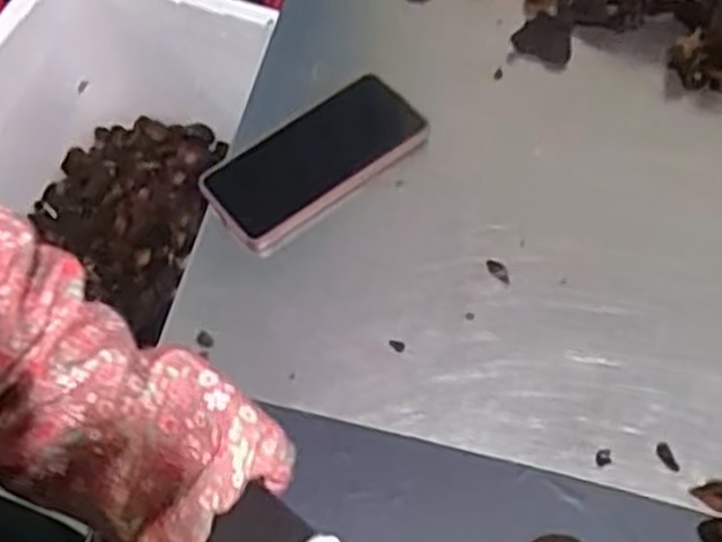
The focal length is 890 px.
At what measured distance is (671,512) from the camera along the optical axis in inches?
19.60

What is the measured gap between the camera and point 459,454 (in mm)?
515

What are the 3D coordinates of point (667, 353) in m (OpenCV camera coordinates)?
(0.188, 0.051, 0.552)

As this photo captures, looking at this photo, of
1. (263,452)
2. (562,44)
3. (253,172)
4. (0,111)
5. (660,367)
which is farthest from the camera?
(0,111)

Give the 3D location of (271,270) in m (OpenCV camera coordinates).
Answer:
(-0.060, 0.000, 0.590)

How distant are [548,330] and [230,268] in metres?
0.211

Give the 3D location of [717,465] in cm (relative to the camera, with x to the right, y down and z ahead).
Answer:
(20.2, 11.0, 51.2)

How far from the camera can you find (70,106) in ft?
3.830

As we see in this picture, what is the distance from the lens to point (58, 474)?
403 millimetres

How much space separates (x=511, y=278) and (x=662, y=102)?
0.204m

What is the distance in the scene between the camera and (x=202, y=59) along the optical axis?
110.4 centimetres

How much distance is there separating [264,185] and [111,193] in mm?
574

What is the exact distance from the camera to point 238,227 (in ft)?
1.969

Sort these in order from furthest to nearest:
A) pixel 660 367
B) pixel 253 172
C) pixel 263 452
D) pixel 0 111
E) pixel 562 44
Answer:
1. pixel 0 111
2. pixel 562 44
3. pixel 253 172
4. pixel 660 367
5. pixel 263 452

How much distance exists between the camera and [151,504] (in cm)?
39.1

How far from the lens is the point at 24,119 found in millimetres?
1148

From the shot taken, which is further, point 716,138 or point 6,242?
point 716,138

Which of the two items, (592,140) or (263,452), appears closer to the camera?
(263,452)

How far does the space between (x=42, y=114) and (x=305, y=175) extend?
2.234ft

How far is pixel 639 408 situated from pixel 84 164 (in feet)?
2.821

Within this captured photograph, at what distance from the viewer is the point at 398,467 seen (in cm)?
51.4

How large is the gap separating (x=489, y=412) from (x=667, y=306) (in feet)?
0.453
